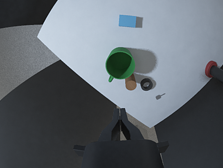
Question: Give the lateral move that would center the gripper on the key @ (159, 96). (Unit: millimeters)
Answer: Right: 198 mm.

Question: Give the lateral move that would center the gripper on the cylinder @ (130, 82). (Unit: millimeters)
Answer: Right: 44 mm.

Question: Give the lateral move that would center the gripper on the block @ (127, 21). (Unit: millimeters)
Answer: Right: 32 mm.

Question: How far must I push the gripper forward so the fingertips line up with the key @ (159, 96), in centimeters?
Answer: 27.7 cm.

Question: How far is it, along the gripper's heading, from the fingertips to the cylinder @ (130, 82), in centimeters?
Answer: 21.0 cm.

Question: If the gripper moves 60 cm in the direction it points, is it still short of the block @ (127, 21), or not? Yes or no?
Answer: No.

